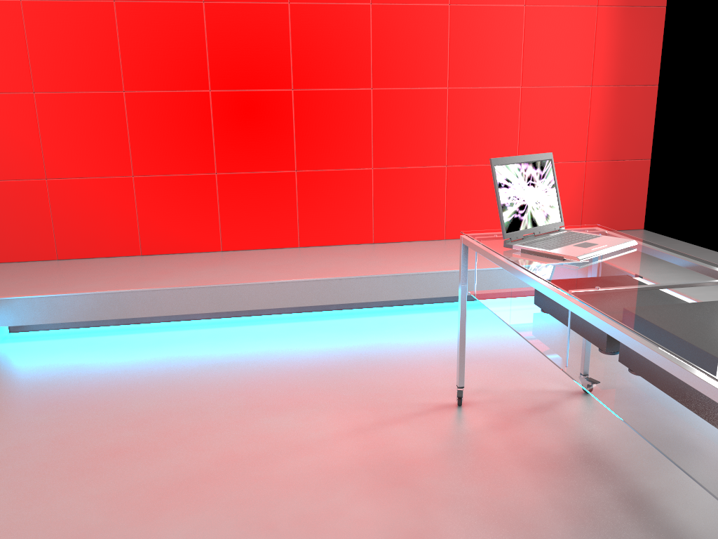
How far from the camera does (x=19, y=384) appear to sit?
2699 mm

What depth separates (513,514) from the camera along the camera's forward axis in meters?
1.79

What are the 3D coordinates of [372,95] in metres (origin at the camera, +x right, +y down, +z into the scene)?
(0.09, -1.10, 3.94)

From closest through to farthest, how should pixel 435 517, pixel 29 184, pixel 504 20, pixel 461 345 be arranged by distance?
1. pixel 435 517
2. pixel 461 345
3. pixel 29 184
4. pixel 504 20

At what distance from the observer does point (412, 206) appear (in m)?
4.17

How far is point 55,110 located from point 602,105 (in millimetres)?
3488

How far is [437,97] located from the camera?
401cm

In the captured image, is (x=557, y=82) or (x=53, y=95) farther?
(x=557, y=82)

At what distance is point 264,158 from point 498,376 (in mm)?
2069

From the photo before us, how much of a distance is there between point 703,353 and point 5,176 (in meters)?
3.80

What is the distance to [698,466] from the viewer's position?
1162mm

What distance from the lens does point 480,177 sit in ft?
13.8

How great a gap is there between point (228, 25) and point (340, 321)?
1884 mm

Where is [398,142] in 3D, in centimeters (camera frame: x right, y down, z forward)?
(26, -82, 404)

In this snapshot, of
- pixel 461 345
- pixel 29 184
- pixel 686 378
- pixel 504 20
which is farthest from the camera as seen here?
pixel 504 20

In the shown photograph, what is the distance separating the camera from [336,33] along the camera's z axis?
12.5ft

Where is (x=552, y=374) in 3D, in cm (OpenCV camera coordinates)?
(84, 46, 271)

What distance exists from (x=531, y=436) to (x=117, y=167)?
9.46 feet

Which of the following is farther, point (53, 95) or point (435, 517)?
point (53, 95)

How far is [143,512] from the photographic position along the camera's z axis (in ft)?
5.98

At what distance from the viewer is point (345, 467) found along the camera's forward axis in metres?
2.04

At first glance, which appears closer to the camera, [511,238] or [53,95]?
[511,238]

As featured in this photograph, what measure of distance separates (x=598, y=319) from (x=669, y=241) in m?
3.13
